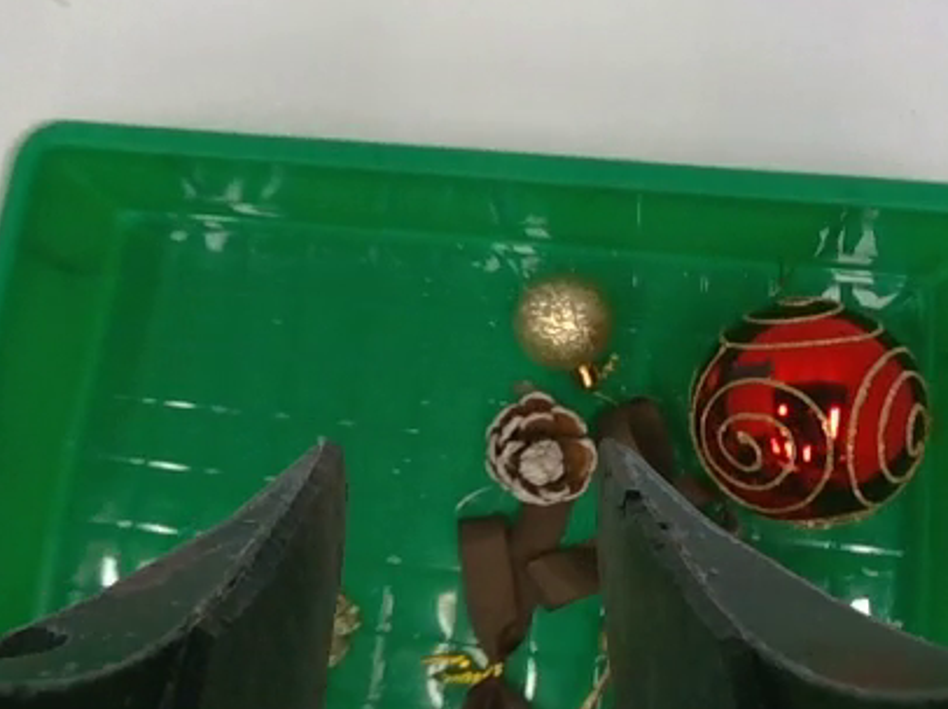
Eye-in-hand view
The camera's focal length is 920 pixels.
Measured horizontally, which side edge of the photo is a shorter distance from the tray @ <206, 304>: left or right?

Left.

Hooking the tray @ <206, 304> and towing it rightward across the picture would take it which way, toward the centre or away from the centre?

Toward the centre.

